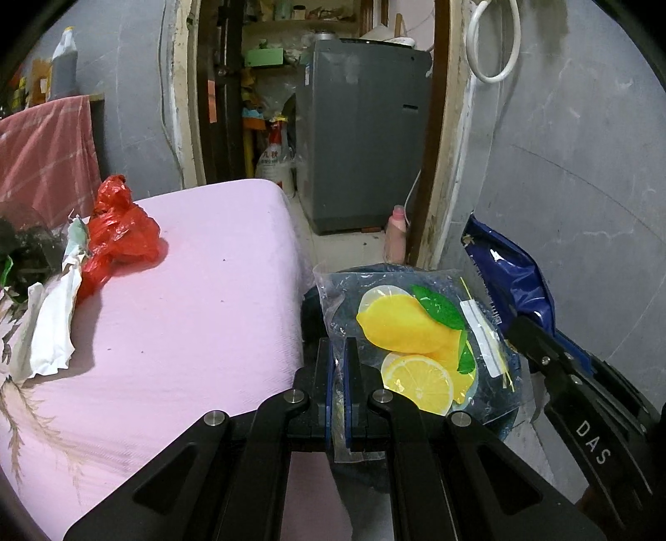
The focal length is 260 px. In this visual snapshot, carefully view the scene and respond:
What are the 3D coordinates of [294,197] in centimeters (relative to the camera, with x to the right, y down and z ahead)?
(-23.4, -49.3, 145.2)

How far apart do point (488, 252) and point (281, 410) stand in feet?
0.468

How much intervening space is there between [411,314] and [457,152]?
2.143 feet

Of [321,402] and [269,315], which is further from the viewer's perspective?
[269,315]

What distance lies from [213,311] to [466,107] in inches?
29.13

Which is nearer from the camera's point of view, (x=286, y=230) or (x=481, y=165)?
(x=286, y=230)

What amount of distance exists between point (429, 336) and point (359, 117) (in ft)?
3.052

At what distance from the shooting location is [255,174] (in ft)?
4.532

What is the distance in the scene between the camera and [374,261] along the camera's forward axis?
98.7cm

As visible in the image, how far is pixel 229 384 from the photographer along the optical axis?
90 mm

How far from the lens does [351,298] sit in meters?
0.147

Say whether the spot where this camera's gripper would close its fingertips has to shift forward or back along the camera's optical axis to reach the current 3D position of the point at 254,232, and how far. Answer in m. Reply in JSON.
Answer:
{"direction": "forward", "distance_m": 0.053}

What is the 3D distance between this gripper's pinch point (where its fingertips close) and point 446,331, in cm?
6.5

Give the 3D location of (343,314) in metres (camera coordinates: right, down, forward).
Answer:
(0.005, 0.019, 0.141)

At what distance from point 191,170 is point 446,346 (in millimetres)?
640

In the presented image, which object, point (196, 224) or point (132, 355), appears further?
point (196, 224)

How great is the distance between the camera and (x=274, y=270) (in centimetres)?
14.9

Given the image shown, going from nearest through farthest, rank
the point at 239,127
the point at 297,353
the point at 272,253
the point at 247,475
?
the point at 247,475
the point at 297,353
the point at 272,253
the point at 239,127

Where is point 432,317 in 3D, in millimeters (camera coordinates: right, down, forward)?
(57, 22, 140)

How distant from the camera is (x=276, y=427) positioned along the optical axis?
62mm

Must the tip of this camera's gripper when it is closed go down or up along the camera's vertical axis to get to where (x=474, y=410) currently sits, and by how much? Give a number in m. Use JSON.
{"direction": "down", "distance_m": 0.038}

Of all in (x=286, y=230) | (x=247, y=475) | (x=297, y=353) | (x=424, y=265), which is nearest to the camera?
(x=247, y=475)

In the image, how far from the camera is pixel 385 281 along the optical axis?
0.506 feet

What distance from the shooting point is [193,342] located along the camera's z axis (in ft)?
0.342

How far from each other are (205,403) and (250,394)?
0.019 meters

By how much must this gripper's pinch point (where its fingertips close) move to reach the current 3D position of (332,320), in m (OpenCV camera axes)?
(-0.001, -0.013, 0.009)

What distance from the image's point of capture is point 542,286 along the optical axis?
11.2 centimetres
